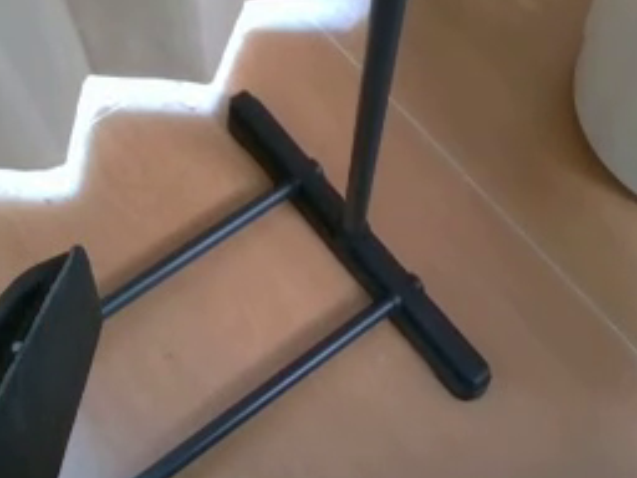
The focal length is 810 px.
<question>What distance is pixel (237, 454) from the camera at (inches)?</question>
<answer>30.0 in.</answer>
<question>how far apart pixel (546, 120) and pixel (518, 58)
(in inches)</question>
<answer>3.6 in.</answer>
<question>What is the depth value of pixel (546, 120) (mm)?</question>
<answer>942 mm.</answer>
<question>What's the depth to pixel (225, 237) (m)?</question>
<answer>0.854 m.</answer>
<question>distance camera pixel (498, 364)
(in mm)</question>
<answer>810 mm.</answer>
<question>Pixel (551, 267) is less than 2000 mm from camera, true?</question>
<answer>Yes.</answer>
